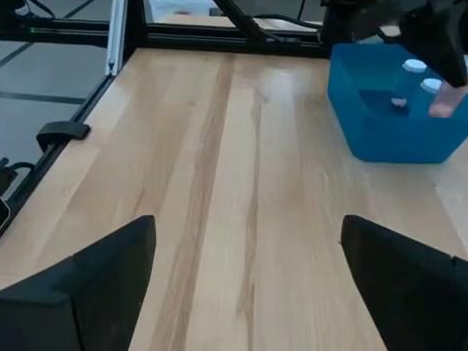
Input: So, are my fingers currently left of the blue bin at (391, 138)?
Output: yes
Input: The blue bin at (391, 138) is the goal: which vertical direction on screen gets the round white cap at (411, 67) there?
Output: down
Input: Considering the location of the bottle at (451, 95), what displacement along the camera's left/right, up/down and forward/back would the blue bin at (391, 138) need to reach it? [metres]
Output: 0.063 meters right; 0.045 meters up; 0.003 meters back
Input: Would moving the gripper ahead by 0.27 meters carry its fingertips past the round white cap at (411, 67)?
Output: no
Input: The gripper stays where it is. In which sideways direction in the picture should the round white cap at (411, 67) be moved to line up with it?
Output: left
